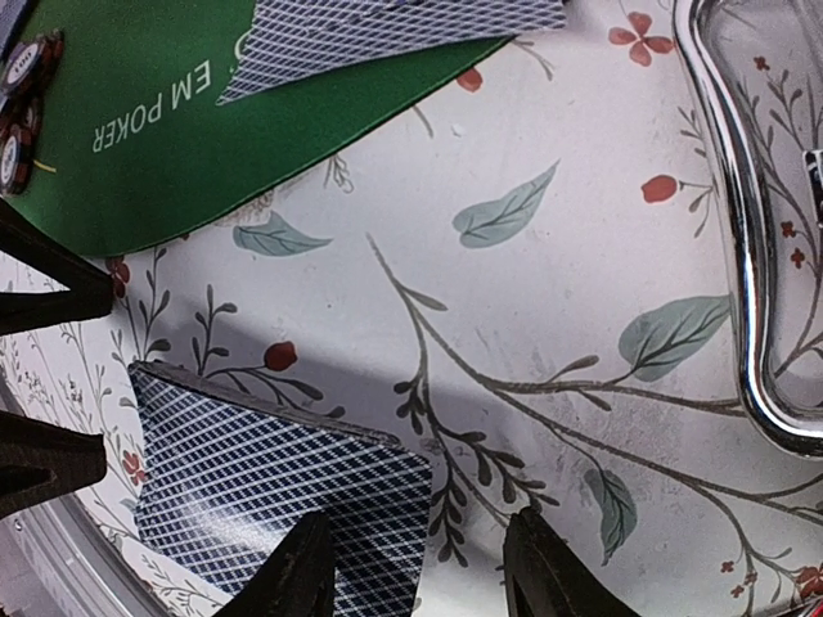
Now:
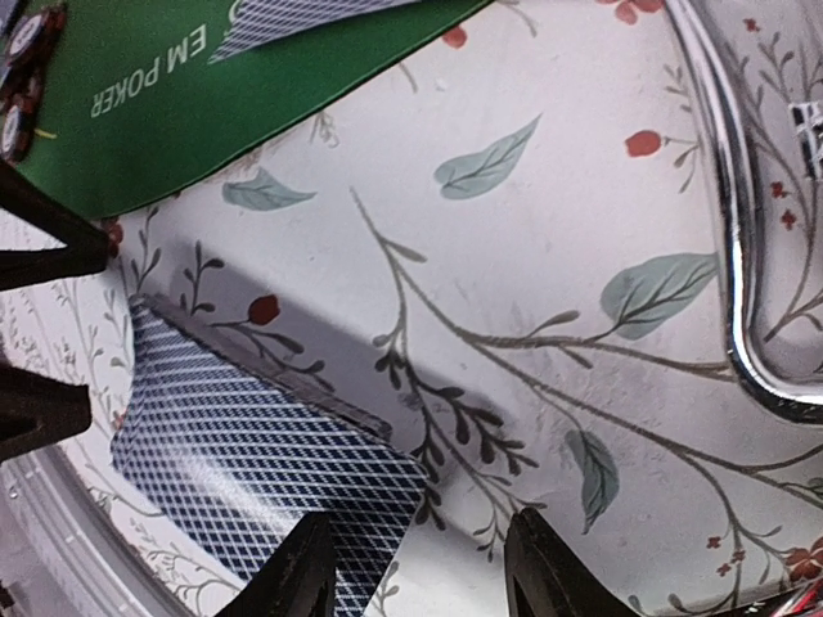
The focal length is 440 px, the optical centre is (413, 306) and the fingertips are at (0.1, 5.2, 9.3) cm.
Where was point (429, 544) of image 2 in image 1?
[452, 581]
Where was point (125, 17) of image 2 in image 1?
[124, 49]
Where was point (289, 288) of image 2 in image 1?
[307, 335]
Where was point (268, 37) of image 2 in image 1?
[279, 80]
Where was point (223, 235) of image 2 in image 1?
[235, 280]
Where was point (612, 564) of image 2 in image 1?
[630, 592]
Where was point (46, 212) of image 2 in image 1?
[49, 255]
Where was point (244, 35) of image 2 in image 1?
[253, 75]
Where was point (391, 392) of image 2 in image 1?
[413, 437]
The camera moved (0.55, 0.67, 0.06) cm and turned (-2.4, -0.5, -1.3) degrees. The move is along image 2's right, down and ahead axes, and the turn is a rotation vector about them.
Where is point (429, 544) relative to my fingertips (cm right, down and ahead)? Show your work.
Match in image 1: (452, 581)
Lens distortion: too large to triangulate
Depth ≈ 10.3 cm
Right of the camera ≈ 0.4 cm
Down from the camera ≈ 6.2 cm
From the fingertips = (right, down, depth) − fingertips = (0.4, 6.2, 10.3) − (0.1, 5.2, 9.3) = (0.3, 1.0, 1.0) cm
Between the fingers? maybe
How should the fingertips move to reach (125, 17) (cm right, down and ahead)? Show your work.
Match in image 1: (124, 49)
Lens distortion: too large to triangulate
Depth ≈ 12.5 cm
Right of the camera ≈ -11.8 cm
Down from the camera ≈ -11.8 cm
From the fingertips = (right, down, depth) − fingertips = (-11.8, -11.8, 12.5) − (0.1, 5.2, 9.3) = (-11.9, -17.0, 3.2) cm
Between the fingers? no
